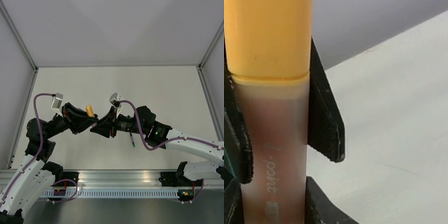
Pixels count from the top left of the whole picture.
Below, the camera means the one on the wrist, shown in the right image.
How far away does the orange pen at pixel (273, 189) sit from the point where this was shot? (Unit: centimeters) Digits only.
11.5

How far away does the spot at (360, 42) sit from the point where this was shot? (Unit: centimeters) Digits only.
72.2

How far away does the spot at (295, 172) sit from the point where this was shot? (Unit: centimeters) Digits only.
11.3

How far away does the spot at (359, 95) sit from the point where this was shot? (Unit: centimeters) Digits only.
59.6

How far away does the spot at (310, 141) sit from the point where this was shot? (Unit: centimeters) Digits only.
10.9

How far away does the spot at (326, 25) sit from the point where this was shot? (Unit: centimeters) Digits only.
67.7

